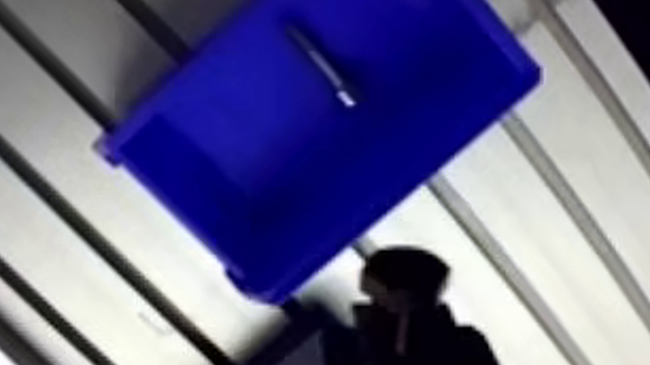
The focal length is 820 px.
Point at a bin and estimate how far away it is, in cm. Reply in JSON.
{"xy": [419, 47], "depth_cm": 37.8}
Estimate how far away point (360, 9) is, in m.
0.371
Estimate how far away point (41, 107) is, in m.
0.391
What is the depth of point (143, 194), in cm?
40.9
